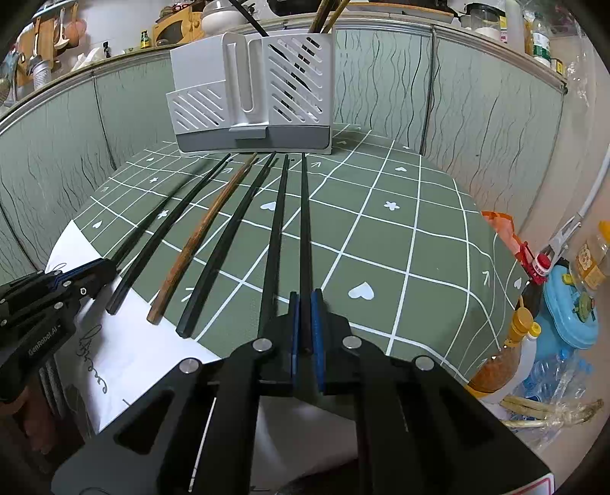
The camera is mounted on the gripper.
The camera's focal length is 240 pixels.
is the gray utensil holder at column 252, row 91 nearer to camera compared to the brown wooden chopstick at column 198, row 240
True or false?
false

Can you tell me which is farther away, the point at column 361, row 113 or the point at column 283, row 316?
point at column 361, row 113

Say how much deeper the point at column 147, row 139 sits than the point at column 154, row 182. Give it in metres.
0.425

From the camera, how far is the point at column 238, row 225? Give it in metres.
0.183

If I'm looking through this camera, how far away is the point at column 187, row 59? Give it in metres.
0.227

Is the point at column 453, row 102 in excess of 0.2 metres from the lens? True or false?
true

